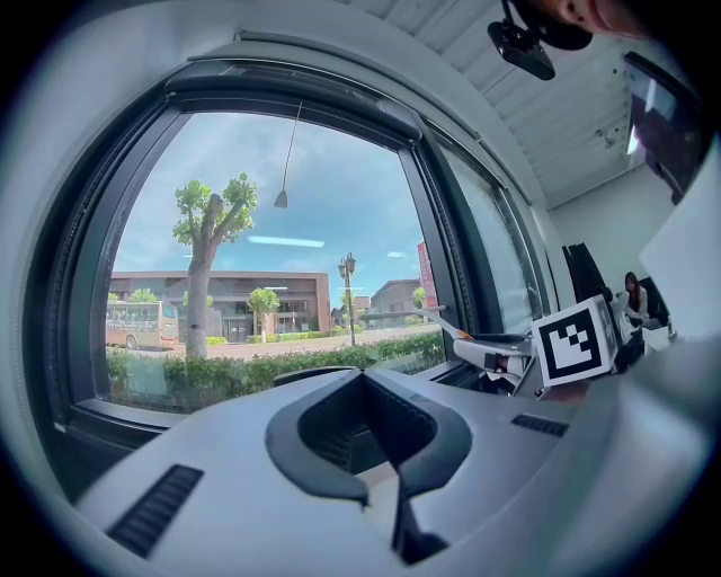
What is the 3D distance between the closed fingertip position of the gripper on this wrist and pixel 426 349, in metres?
0.340

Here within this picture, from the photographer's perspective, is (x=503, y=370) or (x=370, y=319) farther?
(x=370, y=319)

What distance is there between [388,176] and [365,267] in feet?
1.150

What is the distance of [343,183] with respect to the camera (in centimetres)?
41.1

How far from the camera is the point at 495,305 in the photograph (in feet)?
1.178

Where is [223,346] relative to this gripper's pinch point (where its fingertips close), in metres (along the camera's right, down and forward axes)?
(-0.233, 0.044, 0.119)

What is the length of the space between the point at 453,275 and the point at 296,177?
45.4 centimetres

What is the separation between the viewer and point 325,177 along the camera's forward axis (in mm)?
391

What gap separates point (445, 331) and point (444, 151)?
1.523 metres

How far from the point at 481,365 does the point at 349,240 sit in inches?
13.40

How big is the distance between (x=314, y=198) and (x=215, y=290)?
284 mm

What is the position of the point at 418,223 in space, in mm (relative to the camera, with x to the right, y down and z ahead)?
(183, -200, 495)

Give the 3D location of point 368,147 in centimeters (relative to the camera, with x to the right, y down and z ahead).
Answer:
(3.2, -49.5, 49.5)

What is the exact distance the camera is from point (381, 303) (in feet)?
1.239

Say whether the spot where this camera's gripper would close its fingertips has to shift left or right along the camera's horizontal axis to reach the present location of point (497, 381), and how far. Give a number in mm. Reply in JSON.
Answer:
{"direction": "right", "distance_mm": 198}

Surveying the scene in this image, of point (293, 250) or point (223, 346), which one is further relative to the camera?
point (293, 250)

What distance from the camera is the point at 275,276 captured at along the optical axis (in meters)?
0.294

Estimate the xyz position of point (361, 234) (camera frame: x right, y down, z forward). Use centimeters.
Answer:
(0.3, -12.7, 39.7)

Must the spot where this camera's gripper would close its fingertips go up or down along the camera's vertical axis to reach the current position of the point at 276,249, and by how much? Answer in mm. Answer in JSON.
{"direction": "up", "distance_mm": 128}

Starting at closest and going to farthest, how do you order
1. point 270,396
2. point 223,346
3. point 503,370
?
point 270,396, point 503,370, point 223,346

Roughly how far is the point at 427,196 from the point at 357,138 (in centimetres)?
33.3

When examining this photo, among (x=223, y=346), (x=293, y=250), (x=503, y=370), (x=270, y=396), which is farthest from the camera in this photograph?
(x=293, y=250)

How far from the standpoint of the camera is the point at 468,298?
35.9 centimetres

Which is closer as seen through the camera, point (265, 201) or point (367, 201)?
point (265, 201)

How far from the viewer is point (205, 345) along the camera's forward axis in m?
0.215

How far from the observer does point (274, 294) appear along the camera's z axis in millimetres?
287

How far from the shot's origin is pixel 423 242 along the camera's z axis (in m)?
0.479
